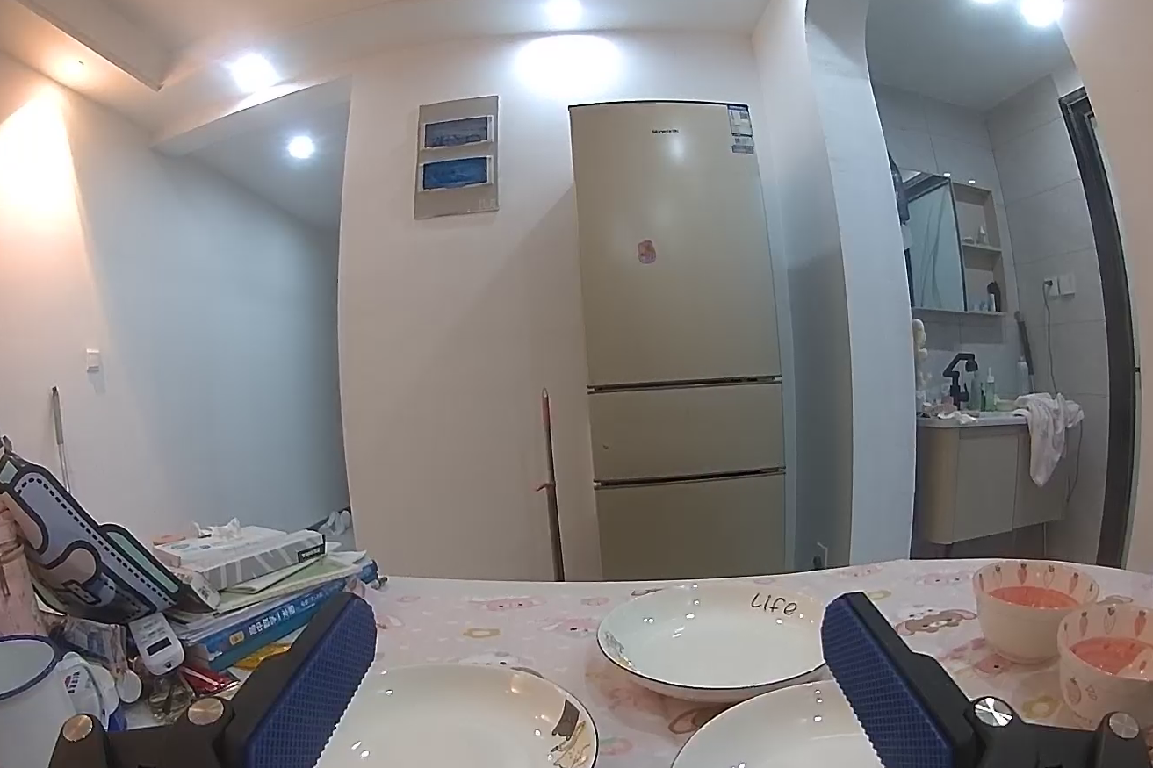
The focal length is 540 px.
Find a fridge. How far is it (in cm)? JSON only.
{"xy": [675, 245], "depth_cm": 134.7}
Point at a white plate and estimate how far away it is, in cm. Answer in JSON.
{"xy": [446, 764], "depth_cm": 28.5}
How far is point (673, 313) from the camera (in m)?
1.362
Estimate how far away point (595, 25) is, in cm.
172.2
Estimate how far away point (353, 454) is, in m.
1.871
